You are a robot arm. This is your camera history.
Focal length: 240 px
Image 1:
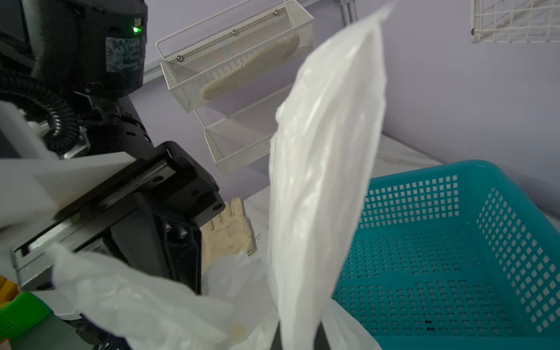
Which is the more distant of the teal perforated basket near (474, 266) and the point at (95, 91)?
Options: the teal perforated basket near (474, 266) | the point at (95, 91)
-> the teal perforated basket near (474, 266)
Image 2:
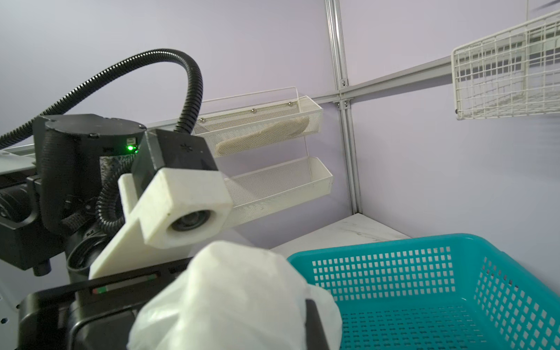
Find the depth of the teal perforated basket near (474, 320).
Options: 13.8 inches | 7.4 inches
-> 13.8 inches
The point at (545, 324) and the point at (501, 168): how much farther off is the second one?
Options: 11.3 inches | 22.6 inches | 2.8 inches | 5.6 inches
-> 5.6 inches
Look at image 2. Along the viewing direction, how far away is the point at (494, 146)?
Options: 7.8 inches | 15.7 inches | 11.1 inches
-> 15.7 inches
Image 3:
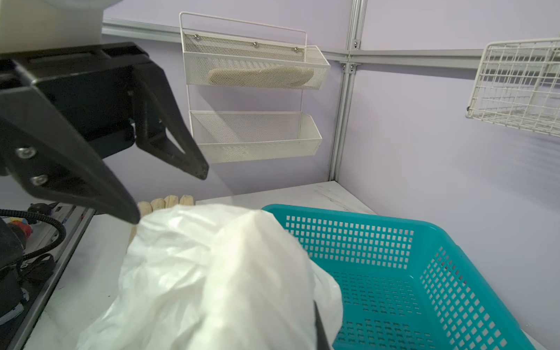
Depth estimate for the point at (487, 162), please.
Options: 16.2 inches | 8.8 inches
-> 16.2 inches
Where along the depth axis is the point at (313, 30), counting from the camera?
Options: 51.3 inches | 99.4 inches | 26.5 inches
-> 26.5 inches
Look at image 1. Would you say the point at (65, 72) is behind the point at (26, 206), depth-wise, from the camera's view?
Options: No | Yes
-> Yes
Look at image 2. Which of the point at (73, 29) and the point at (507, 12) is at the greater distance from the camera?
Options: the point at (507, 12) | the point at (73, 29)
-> the point at (73, 29)
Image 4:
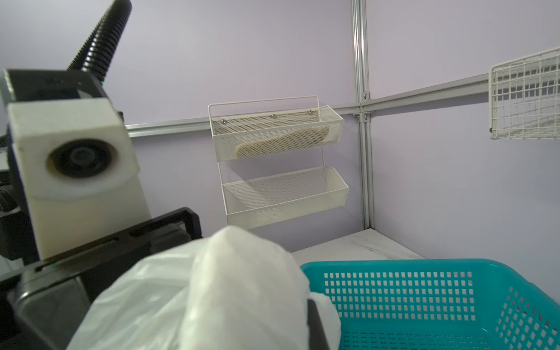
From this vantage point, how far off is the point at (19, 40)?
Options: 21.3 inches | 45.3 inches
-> 21.3 inches
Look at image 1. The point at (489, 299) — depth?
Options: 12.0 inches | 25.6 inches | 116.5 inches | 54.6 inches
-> 12.0 inches
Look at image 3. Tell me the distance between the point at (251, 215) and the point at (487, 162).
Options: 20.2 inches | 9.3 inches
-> 20.2 inches
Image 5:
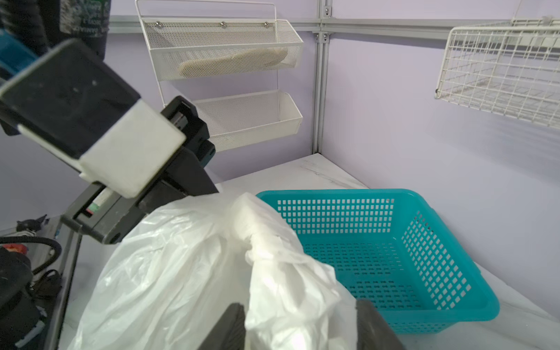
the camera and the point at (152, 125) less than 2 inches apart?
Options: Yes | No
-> No
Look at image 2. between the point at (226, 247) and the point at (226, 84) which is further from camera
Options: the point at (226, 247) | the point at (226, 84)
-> the point at (226, 84)
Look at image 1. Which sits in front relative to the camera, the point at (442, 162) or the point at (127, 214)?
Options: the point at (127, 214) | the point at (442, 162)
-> the point at (127, 214)
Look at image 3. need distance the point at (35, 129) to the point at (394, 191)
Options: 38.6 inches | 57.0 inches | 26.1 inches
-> 26.1 inches
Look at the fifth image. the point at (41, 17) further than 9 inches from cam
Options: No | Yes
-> No
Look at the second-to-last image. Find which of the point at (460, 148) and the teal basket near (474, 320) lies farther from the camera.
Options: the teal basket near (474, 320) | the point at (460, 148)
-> the point at (460, 148)
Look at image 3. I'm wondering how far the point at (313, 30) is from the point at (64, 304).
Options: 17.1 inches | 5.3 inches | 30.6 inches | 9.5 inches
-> 30.6 inches
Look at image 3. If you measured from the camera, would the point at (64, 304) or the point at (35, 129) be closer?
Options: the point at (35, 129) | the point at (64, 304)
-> the point at (35, 129)
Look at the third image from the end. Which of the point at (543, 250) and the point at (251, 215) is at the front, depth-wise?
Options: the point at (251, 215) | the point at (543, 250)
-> the point at (251, 215)
